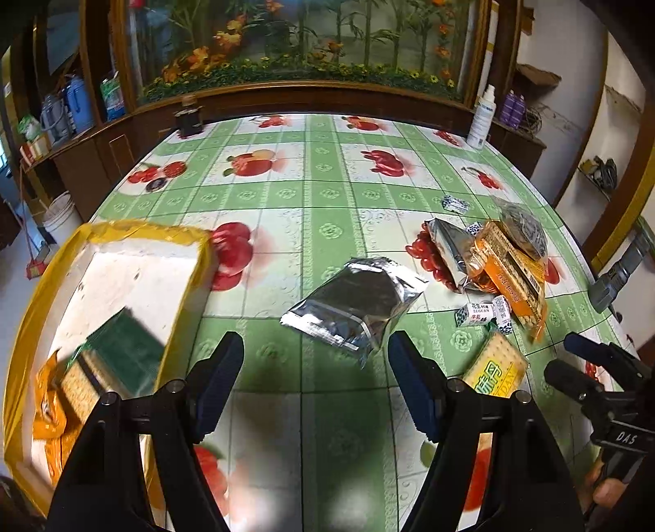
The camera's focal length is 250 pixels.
Of the yellow-rimmed tray @ (x=193, y=278) and the green fruit-print tablecloth @ (x=319, y=197), the more remote from the camera is the green fruit-print tablecloth.
Of the green cracker pack @ (x=119, y=352) and the dark jar @ (x=188, y=119), the more remote from the camera is the dark jar.
Of the silver foil pouch @ (x=356, y=307) and the spot at pixel (x=346, y=87), the more remote from the camera is the spot at pixel (x=346, y=87).
Of the spot at pixel (x=297, y=219) and the spot at pixel (x=342, y=264), the more remote from the camera is the spot at pixel (x=297, y=219).
Of the spot at pixel (x=511, y=276) and the spot at pixel (x=452, y=105), the more remote from the camera is the spot at pixel (x=452, y=105).
